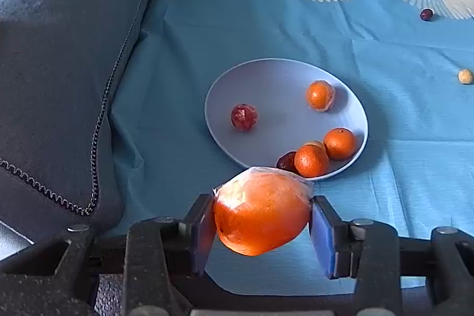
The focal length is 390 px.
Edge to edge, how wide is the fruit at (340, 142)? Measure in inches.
1.5 in
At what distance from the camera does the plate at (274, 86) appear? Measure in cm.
51.4 cm
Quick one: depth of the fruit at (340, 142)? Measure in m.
0.434 m
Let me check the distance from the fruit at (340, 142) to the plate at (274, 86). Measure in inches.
5.1 in
